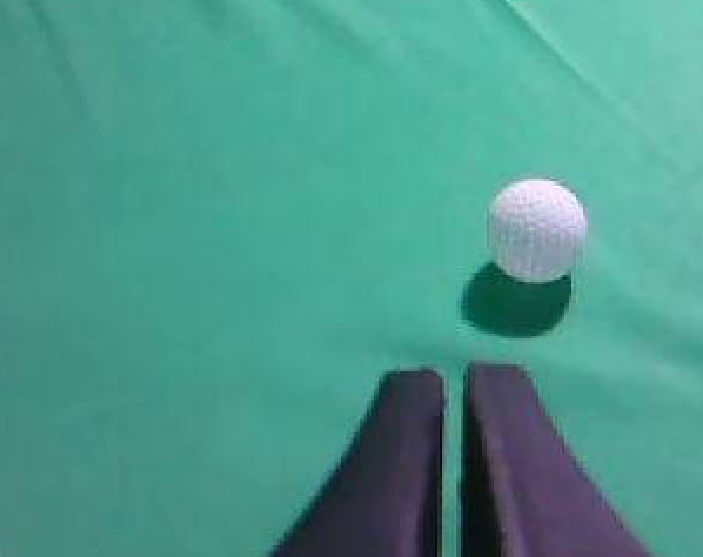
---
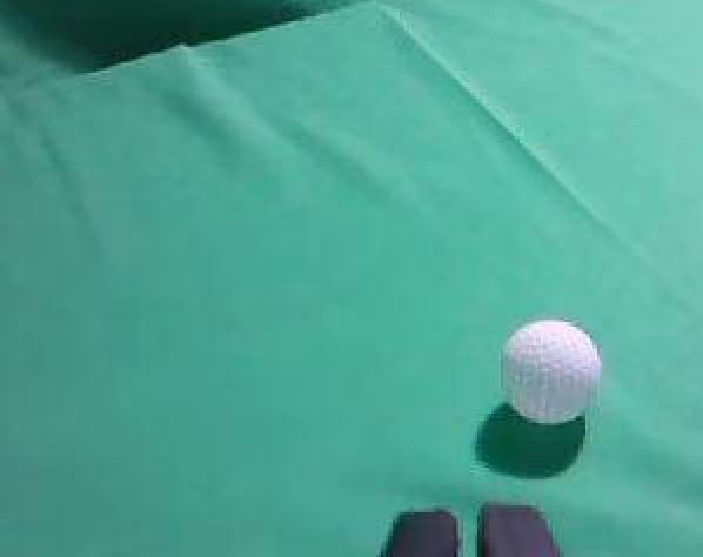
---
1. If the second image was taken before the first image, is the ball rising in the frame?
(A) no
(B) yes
(B)
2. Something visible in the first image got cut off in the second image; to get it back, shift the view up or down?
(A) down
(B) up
(A)
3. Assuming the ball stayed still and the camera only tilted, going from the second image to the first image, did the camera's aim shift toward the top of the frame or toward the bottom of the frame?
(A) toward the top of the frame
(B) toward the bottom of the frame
(B)
